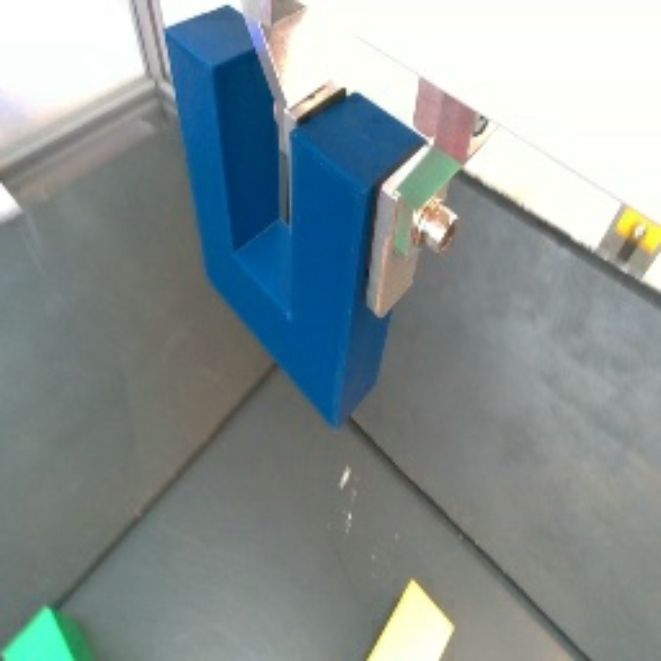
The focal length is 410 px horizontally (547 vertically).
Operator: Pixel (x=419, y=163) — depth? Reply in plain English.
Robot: Approximately 11.6 centimetres.
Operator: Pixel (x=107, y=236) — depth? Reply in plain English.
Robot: Approximately 33.6 centimetres.
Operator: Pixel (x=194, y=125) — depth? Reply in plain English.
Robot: Approximately 17.1 centimetres.
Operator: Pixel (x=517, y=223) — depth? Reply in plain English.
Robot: Approximately 33.4 centimetres.
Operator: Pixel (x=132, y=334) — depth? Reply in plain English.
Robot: Approximately 35.3 centimetres.
